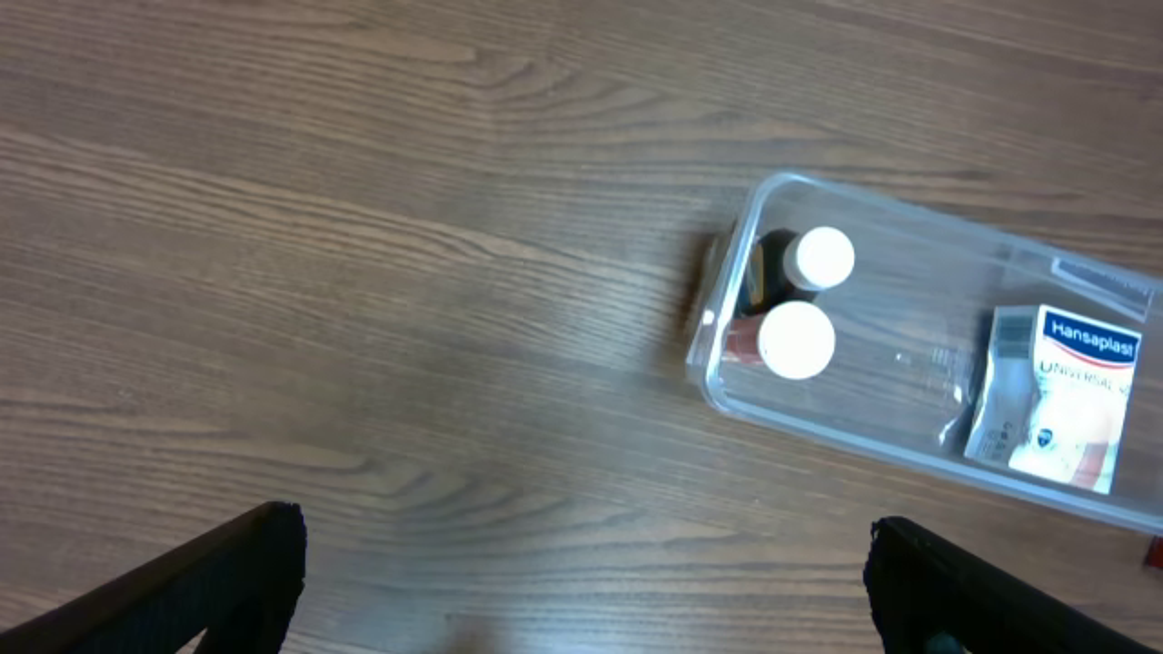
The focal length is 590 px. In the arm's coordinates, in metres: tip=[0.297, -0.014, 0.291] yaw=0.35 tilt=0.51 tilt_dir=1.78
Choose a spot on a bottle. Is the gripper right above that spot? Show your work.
Bottle: pixel (802, 264)
Going straight down, the gripper lands at: (547, 400)
Gap right in the picture ≈ 0.122 m
Gap up in the picture ≈ 0.076 m
Picture right, in the arm's axes = (cos(yaw), sin(yaw)) = (cos(0.35), sin(0.35)) = (0.939, 0.343)
Picture up, in the arm's axes = (-sin(yaw), cos(yaw)) = (-0.343, 0.939)
Move = gap right × picture right + gap up × picture up = 0.122 × (0.939, 0.343) + 0.076 × (-0.343, 0.939) = (0.088, 0.113) m
Goal = tip + move = (0.297, -0.014) + (0.088, 0.113) = (0.385, 0.099) m
Length of the move = √(0.088² + 0.113²) = 0.143 m
Lined up (within 0.02 m)? 0.143 ≥ 0.02, so no
